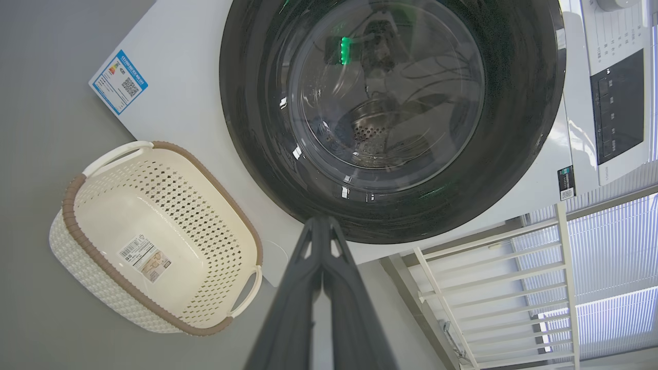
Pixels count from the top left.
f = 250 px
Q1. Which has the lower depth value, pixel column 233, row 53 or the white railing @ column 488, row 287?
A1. Pixel column 233, row 53

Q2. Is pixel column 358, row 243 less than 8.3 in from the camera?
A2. No

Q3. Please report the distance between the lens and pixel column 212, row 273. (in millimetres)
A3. ~485 mm

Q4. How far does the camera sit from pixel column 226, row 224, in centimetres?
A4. ~48.7 cm

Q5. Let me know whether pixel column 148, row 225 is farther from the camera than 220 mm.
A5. Yes

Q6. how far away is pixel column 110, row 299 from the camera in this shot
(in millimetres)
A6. ~304 mm

